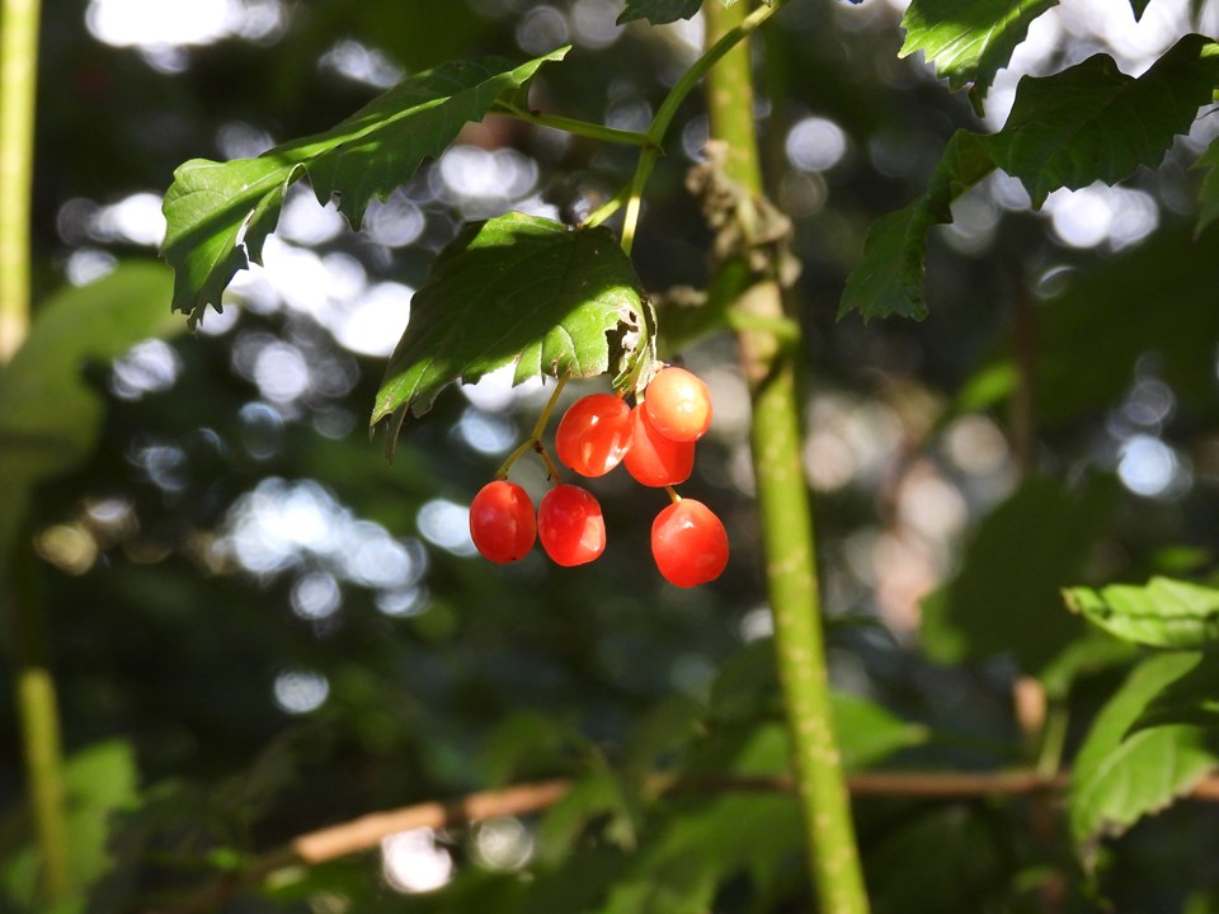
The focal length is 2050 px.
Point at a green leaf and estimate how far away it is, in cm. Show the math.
Position in the image: (329, 163)
Edges: (165, 258), (565, 48)
Span in the image = √((565 − 165)² + (258 − 48)²) = 452 px
Physical span ≈ 4.7 cm
Distance from the camera = focal length × physical span / span in the image = 2050 × 4.7 / 452 = 21.3 cm
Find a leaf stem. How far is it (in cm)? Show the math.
Position in the image: (575, 126)
Edges: (493, 108), (655, 144)
Span in the image = √((655 − 493)² + (144 − 108)²) = 166 px
Physical span ≈ 1.8 cm
Distance from the camera = focal length × physical span / span in the image = 2050 × 1.8 / 166 = 22.2 cm
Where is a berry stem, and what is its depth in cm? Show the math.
Position in the image: (536, 437)
Edges: (507, 477), (568, 376)
Span in the image = √((568 − 507)² + (477 − 376)²) = 118 px
Physical span ≈ 1.3 cm
Distance from the camera = focal length × physical span / span in the image = 2050 × 1.3 / 118 = 22.6 cm
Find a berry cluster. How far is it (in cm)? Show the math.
Position in the image: (597, 455)
Edges: (475, 538), (709, 427)
Span in the image = √((709 − 475)² + (538 − 427)²) = 259 px
Physical span ≈ 2.9 cm
Distance from the camera = focal length × physical span / span in the image = 2050 × 2.9 / 259 = 23.0 cm
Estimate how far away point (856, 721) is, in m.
0.350
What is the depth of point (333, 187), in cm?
20.9
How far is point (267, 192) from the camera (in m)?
0.209
